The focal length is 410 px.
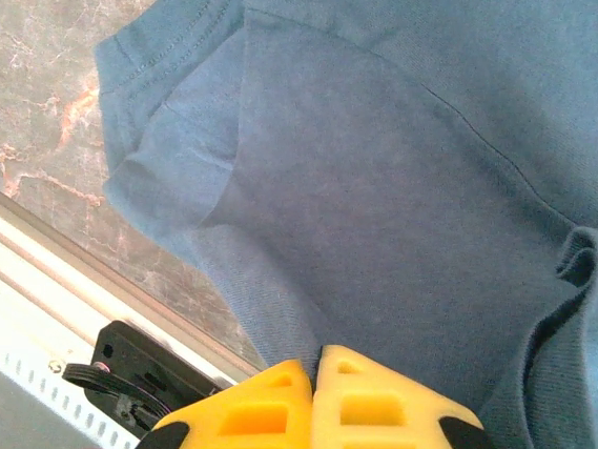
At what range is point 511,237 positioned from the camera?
0.157 meters

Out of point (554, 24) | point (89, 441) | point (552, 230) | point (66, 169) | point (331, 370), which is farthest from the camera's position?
point (89, 441)

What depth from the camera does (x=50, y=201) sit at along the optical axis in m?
0.239

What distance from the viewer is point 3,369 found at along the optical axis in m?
0.313

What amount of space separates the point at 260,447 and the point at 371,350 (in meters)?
0.138

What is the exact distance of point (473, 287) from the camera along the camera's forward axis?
0.167m

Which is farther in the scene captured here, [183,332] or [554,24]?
[183,332]

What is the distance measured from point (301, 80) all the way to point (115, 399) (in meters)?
0.228

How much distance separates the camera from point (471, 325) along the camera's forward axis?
17.0 cm

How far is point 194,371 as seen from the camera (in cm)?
24.1

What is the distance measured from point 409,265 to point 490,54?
0.086m

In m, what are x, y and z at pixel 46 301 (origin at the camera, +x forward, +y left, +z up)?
(0.271, 0.164, -0.050)

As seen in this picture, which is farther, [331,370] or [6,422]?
[6,422]

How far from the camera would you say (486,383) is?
17.0cm

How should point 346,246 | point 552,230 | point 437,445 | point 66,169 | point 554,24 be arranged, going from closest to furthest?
point 437,445
point 554,24
point 552,230
point 346,246
point 66,169

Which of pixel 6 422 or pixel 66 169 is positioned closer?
pixel 66 169

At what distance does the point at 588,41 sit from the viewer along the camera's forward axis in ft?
0.424

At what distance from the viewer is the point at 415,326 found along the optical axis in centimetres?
17.9

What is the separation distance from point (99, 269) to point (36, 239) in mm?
49

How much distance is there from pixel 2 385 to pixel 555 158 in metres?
0.394

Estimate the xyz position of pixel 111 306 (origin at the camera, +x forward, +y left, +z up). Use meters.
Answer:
(0.251, 0.113, -0.049)

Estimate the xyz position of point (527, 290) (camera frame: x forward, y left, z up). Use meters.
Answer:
(0.158, -0.089, -0.026)

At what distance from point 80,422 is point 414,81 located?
31.4 cm
